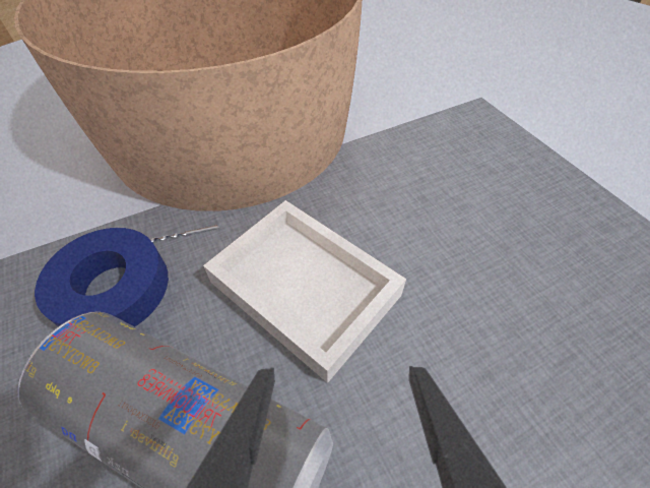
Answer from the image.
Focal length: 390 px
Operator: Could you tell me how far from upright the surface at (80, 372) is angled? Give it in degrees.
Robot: Approximately 83°
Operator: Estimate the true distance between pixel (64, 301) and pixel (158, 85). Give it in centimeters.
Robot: Approximately 13.2 cm
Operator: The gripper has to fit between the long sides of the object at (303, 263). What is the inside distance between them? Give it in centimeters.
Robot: Approximately 5.8 cm
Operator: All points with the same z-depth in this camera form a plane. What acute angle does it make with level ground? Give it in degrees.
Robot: Approximately 38°
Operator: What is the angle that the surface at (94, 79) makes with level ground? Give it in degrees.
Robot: Approximately 89°
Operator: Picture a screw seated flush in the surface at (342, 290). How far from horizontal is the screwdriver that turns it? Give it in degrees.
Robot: Approximately 90°
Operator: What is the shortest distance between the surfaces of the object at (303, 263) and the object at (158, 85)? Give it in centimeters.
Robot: Approximately 2.0 cm
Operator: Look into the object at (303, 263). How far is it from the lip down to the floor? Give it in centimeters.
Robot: Approximately 1.2 cm
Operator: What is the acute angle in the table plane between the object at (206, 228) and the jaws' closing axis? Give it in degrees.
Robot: Approximately 15°
